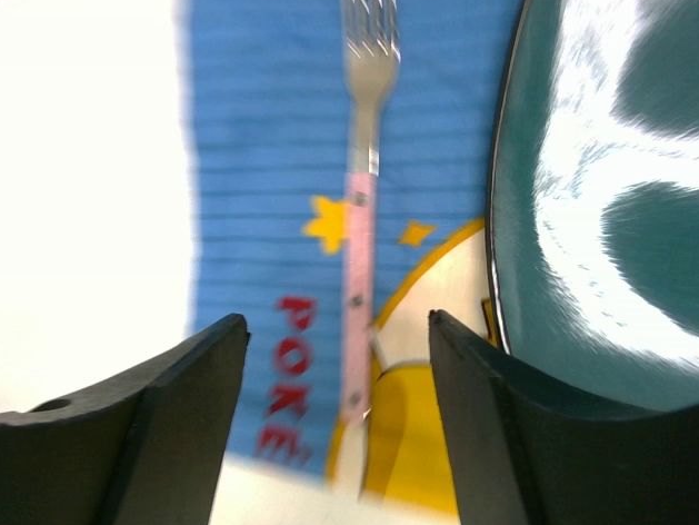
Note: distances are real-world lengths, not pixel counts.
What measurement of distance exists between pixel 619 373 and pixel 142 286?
0.848 ft

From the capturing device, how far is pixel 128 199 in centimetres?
27.7

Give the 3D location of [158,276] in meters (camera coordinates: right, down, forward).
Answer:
(-0.117, 0.008, 0.268)

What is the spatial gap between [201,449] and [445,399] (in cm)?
6.6

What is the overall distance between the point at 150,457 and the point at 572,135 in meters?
0.188

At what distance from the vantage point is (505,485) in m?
0.075

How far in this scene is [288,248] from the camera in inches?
8.94

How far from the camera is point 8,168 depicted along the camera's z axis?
0.322 metres

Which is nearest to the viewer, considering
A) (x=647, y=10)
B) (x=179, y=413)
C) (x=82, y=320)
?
(x=179, y=413)

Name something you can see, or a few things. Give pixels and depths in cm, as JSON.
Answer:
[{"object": "teal plate", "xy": [595, 195], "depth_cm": 17.9}, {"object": "pink handle", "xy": [358, 217], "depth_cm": 21.6}]

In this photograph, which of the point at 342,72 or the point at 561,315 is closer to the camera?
the point at 561,315

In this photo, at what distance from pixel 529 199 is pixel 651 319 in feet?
0.221

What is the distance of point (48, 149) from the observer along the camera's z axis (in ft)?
1.004

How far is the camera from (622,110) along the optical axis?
174mm

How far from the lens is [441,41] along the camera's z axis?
0.648 feet

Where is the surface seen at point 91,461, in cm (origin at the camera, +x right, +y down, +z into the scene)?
(-3.6, 2.8, 6.1)

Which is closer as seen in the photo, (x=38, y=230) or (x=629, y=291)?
(x=629, y=291)

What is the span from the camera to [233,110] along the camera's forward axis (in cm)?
22.6
